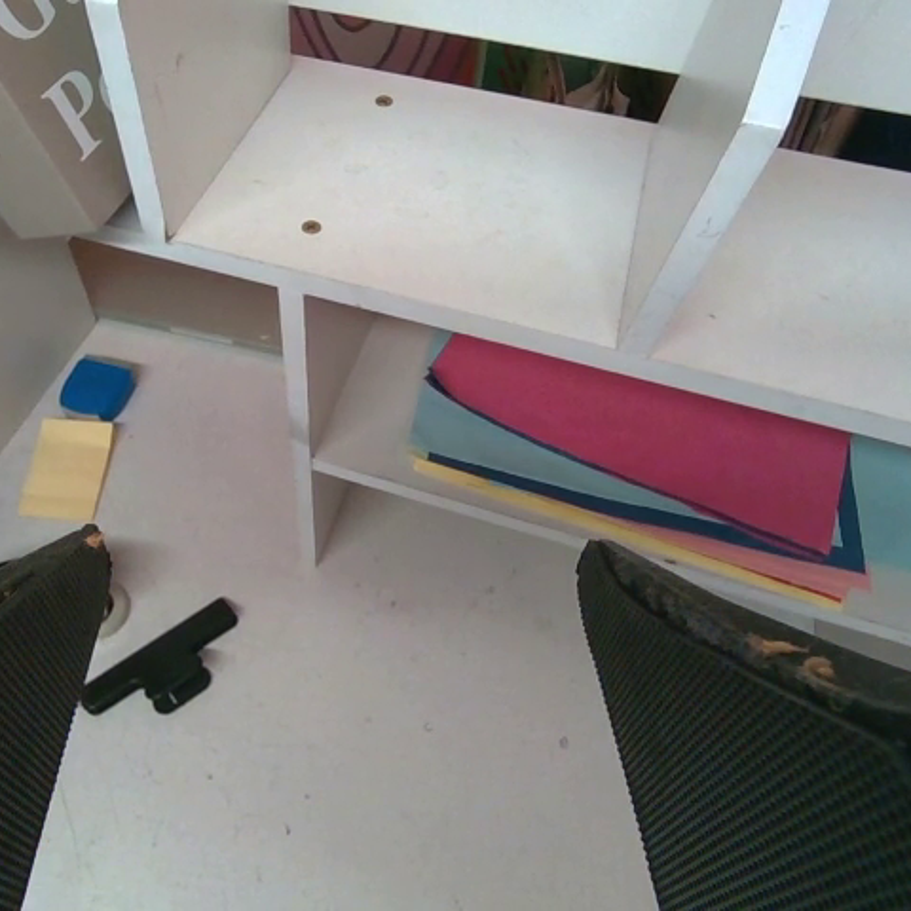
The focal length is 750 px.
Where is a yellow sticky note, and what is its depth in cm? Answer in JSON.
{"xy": [63, 483], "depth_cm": 51.7}
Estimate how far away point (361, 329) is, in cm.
41.6
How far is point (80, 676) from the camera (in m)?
0.136
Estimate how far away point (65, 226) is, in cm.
27.4
